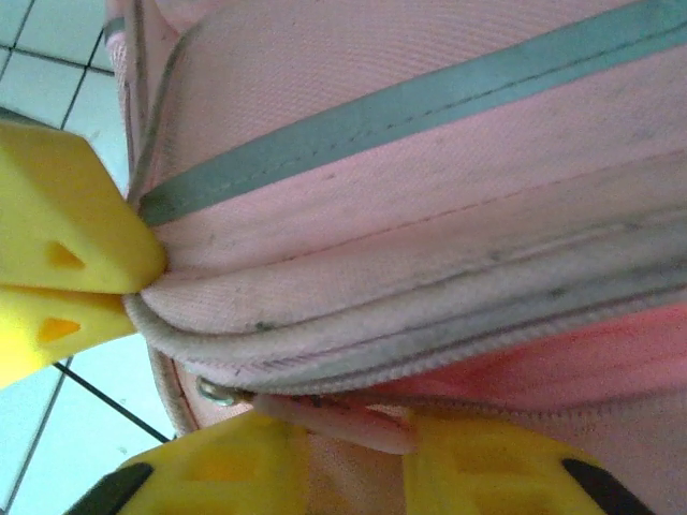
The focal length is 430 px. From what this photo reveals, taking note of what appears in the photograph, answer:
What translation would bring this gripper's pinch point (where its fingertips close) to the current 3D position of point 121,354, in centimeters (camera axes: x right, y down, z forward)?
(-13.9, 2.3, 16.8)

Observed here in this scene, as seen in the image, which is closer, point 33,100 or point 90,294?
point 90,294

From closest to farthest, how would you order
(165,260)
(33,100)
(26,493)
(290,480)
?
1. (290,480)
2. (165,260)
3. (26,493)
4. (33,100)

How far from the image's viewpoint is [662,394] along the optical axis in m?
0.09

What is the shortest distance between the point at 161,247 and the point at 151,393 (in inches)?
7.57

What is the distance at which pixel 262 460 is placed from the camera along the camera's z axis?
0.07m

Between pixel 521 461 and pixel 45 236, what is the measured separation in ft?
0.28

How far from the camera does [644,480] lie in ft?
0.29

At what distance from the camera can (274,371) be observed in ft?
0.24

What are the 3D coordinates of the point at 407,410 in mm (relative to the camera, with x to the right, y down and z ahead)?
(12, 28, 80)

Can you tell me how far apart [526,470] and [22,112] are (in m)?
0.43

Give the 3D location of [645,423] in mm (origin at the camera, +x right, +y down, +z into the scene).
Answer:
(63, 34, 88)

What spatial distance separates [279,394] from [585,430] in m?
0.07

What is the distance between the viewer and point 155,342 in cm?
7.5

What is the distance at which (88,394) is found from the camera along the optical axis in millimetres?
265

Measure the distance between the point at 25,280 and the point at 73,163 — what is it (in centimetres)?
2.3

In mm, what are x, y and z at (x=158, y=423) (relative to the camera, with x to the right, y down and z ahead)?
(-107, 93, 243)

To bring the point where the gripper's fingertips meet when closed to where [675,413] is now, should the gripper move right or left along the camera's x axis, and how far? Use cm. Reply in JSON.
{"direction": "right", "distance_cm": 6.6}

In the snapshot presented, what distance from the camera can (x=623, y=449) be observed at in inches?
3.48

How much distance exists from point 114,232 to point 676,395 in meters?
0.12

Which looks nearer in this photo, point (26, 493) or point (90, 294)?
point (90, 294)

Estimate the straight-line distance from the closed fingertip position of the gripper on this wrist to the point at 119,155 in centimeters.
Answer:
27.6

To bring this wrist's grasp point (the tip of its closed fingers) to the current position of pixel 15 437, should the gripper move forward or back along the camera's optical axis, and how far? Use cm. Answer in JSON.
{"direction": "forward", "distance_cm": 18.7}

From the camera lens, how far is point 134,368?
256 mm

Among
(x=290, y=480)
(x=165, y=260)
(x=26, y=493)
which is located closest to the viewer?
(x=290, y=480)

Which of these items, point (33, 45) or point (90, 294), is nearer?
point (90, 294)

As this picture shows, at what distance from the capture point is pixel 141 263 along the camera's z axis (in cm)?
8.2
